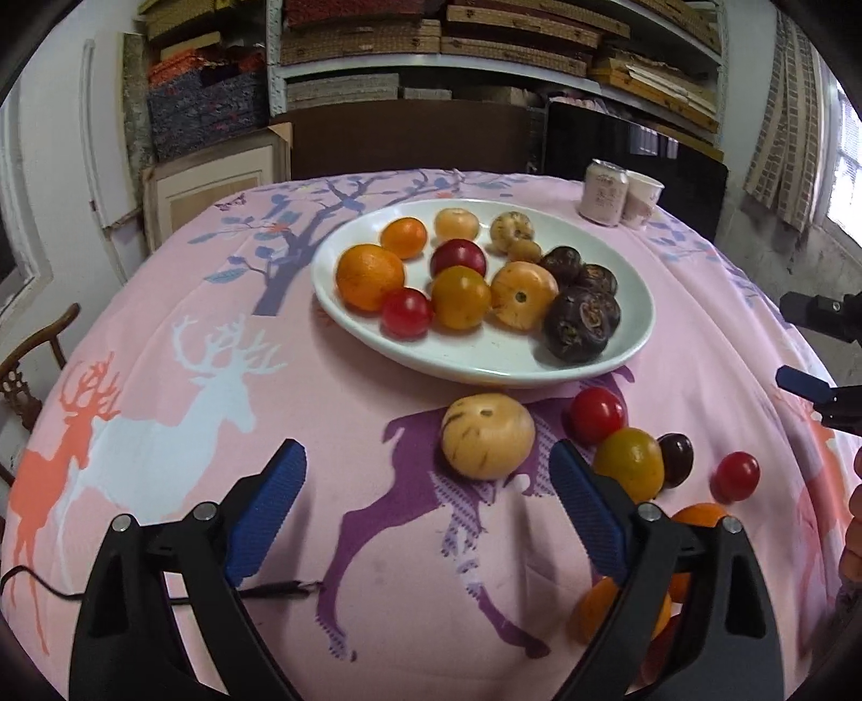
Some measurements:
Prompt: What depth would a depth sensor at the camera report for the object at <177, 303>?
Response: Depth: 23.5cm.

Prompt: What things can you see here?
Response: Fruit, an oval dish, a can, a cup, a patterned tablecloth, shelves and a gripper

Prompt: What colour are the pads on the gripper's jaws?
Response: Dark blue

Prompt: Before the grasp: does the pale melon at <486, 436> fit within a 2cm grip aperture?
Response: No.

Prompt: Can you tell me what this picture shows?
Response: A gripper reaches over a table with a pink deer-patterned cloth, where assorted round fruit sits in and around a pale oval dish in a room with loaded shelves.

